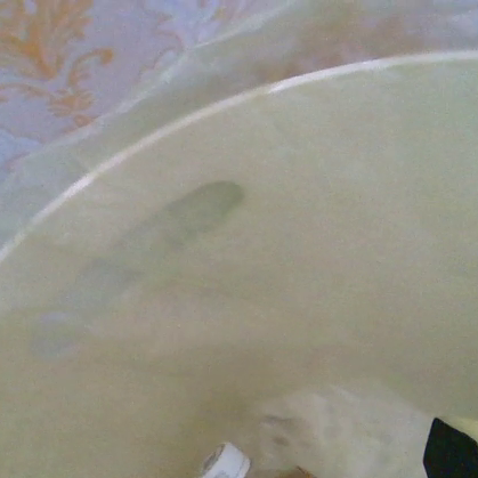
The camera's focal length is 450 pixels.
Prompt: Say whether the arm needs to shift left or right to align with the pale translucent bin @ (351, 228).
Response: right

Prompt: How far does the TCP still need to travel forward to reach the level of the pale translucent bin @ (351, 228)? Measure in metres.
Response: 0.090 metres

